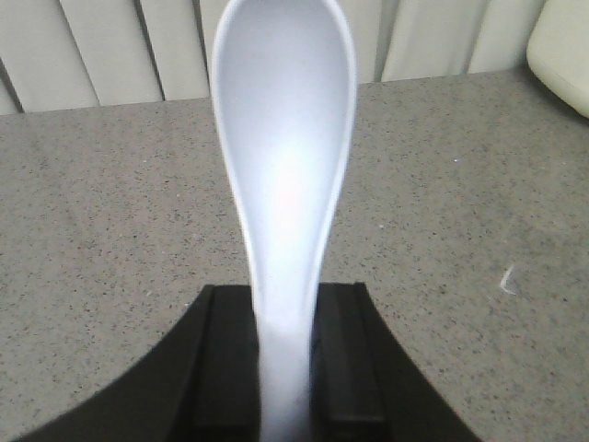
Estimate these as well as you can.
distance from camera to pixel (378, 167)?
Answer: 50 centimetres
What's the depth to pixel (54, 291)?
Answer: 40 centimetres
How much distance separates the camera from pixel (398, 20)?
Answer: 57 centimetres
